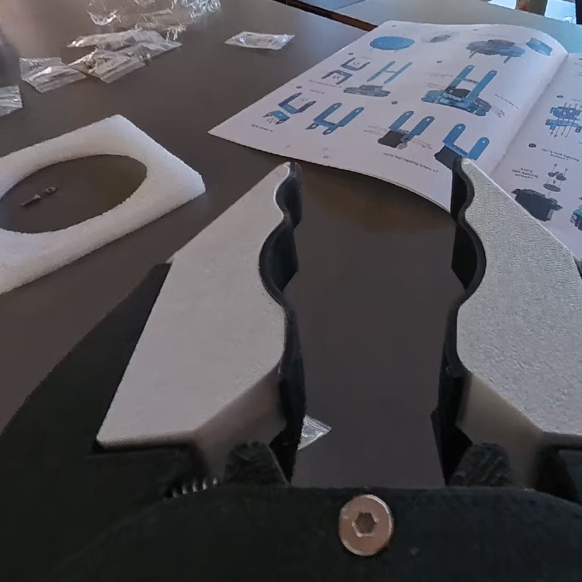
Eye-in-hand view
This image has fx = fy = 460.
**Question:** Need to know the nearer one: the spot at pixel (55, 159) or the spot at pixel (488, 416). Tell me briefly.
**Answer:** Looks like the spot at pixel (488, 416).

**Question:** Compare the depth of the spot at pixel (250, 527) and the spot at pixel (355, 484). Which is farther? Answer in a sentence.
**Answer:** The spot at pixel (355, 484) is further away.

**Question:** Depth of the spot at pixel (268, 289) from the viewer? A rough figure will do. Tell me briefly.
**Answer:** 9 cm.

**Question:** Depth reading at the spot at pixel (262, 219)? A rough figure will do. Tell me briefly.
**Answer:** Depth: 11 cm.

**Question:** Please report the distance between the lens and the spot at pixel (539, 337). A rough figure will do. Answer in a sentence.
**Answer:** That's 7 cm.

